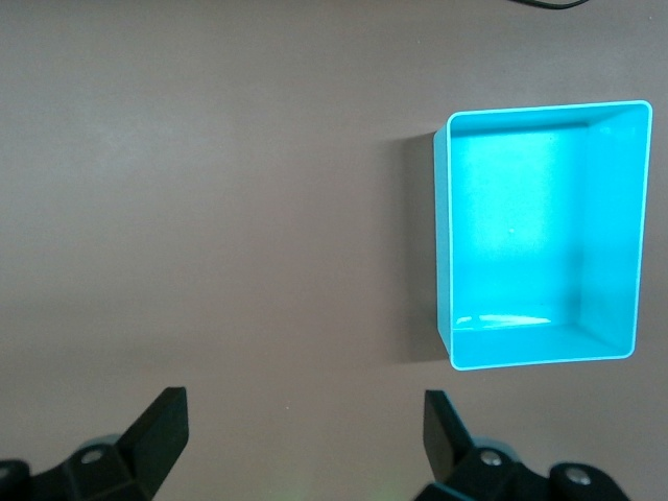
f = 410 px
How far apart are the point at (278, 352) and the point at (494, 337) in real space, point to point, in inches? A rough figure will do.
Roughly 13 inches

Could you estimate how far the point at (494, 337) is from the camera, in inches? A rough figure will do.
Roughly 24 inches

Can you tell if the point at (636, 456) is closer to the camera than the point at (452, 146)? Yes or no?
No

How far away does the point at (64, 191) sit from the point where this was shot, in inches? A rough figure will do.
Roughly 23 inches

